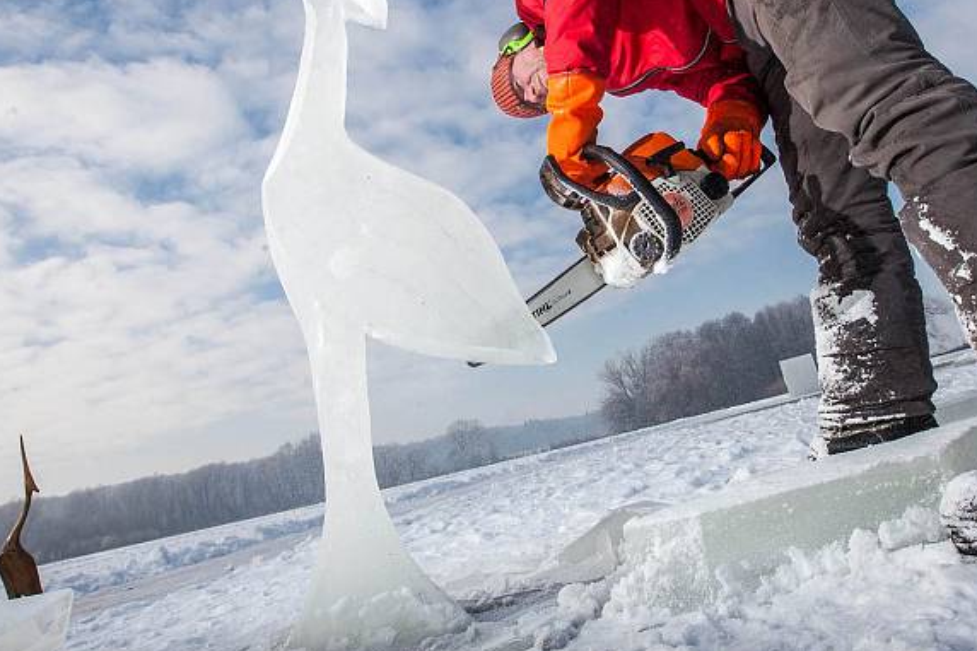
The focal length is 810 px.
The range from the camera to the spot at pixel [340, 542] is 127.8 cm.
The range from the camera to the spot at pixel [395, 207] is 133.0 cm.
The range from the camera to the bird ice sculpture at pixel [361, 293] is 132.0 cm.
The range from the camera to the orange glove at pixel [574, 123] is 138.8 cm.
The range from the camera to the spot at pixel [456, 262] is 133.8 cm.
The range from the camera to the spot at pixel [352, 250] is 132.0 cm.
